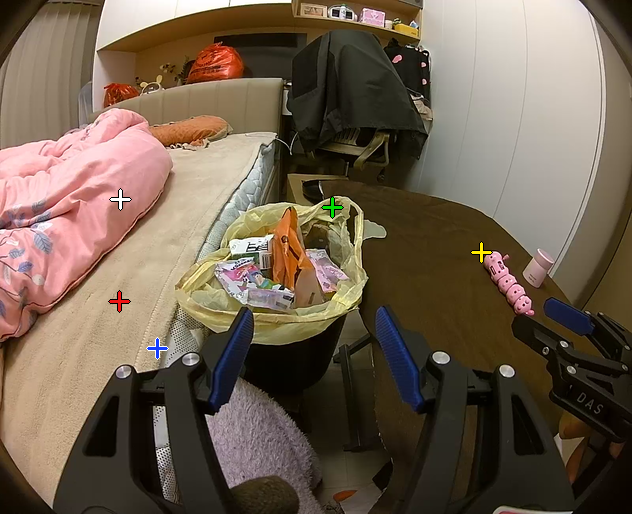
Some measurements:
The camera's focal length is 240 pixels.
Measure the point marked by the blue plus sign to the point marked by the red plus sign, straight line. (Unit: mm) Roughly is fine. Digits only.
89
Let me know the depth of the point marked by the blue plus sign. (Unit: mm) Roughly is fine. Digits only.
182
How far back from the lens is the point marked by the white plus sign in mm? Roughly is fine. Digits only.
287
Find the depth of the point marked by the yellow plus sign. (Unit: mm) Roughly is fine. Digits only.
399
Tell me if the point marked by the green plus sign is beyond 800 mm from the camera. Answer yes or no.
no
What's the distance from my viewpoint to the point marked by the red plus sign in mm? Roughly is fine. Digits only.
210
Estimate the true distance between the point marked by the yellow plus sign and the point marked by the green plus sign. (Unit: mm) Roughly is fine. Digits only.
312
